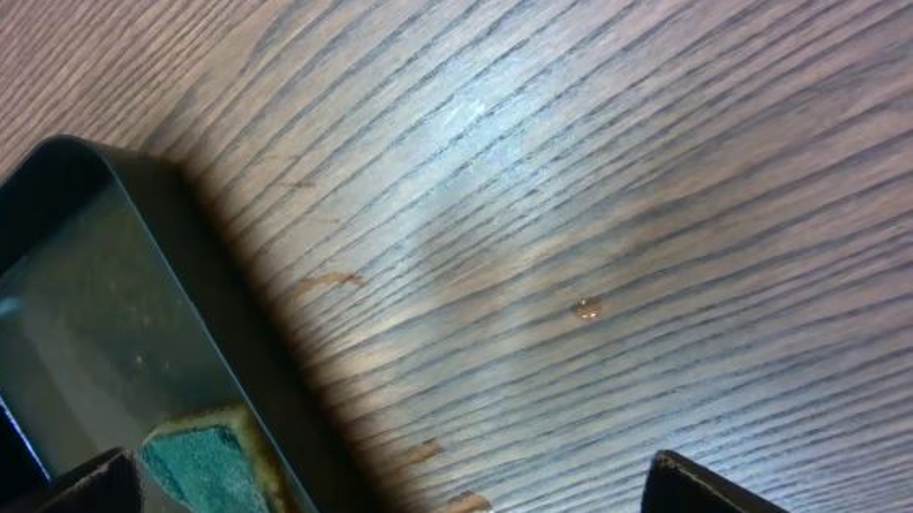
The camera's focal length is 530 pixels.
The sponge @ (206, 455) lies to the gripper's left.
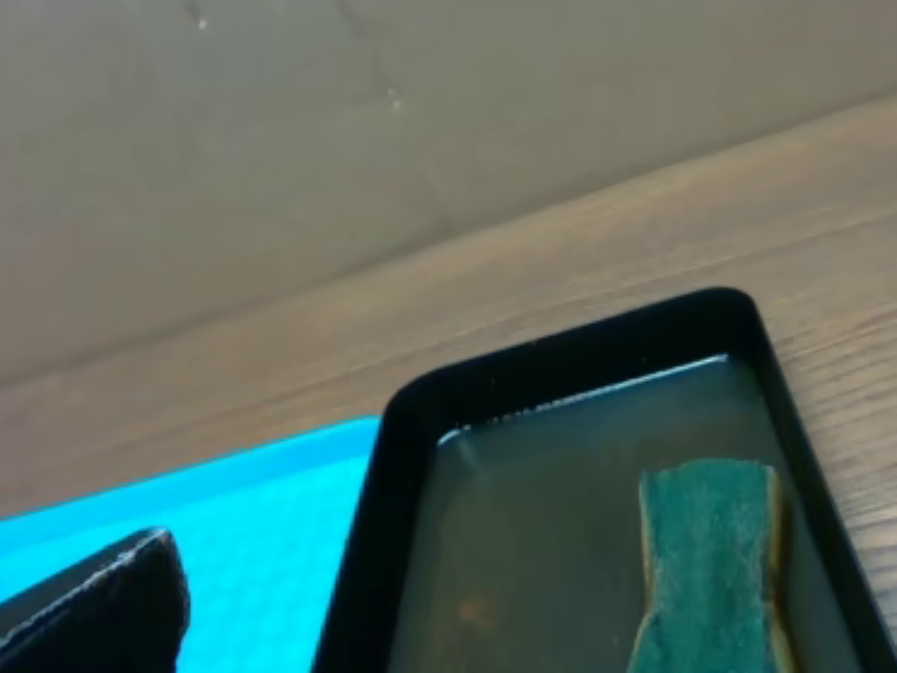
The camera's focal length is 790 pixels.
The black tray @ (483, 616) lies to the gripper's left.
